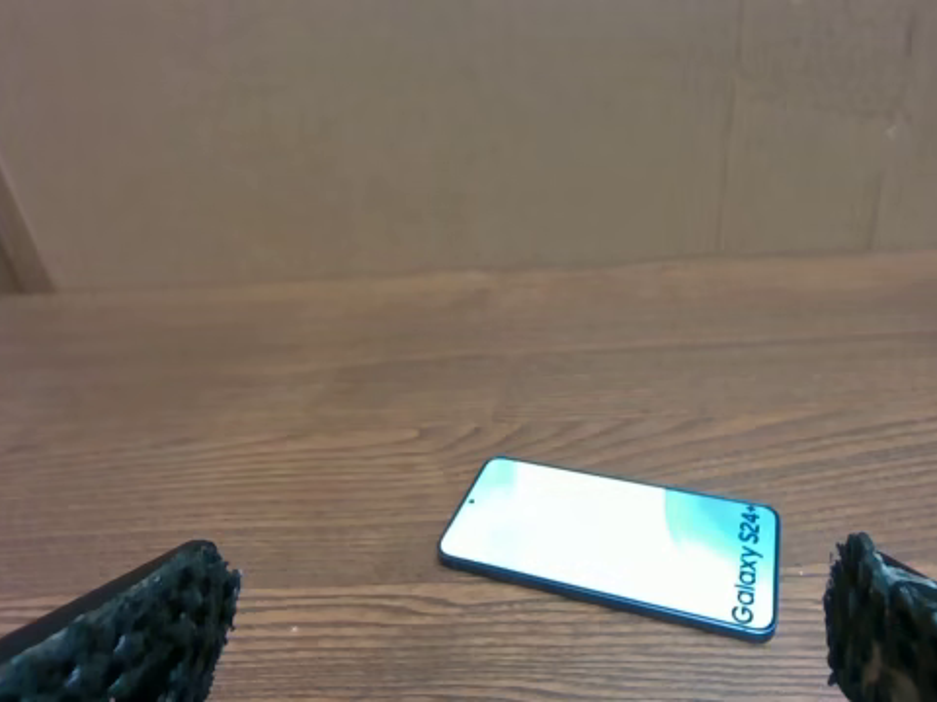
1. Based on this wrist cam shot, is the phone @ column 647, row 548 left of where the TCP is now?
no
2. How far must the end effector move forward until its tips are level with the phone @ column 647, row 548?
approx. 15.7 centimeters
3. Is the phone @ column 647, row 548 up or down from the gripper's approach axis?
down
